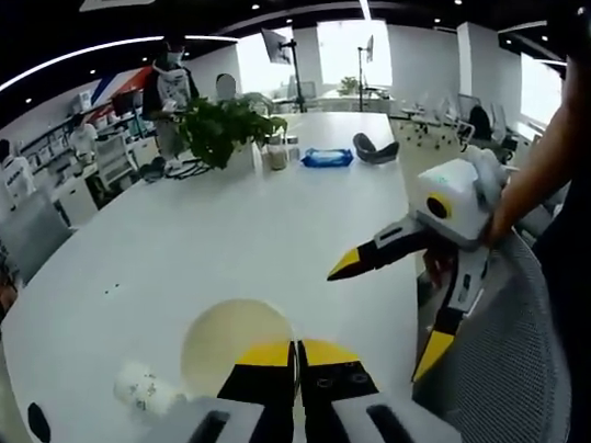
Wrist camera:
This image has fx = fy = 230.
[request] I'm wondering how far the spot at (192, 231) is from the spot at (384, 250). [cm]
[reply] 47.2 centimetres
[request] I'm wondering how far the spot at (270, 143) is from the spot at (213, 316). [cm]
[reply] 73.7 centimetres
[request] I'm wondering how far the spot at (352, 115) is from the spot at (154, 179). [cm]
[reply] 141.7 centimetres
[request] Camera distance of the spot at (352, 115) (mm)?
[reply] 1601 millimetres
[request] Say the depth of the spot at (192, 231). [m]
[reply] 0.548 metres
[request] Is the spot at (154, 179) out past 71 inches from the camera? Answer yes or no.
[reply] no
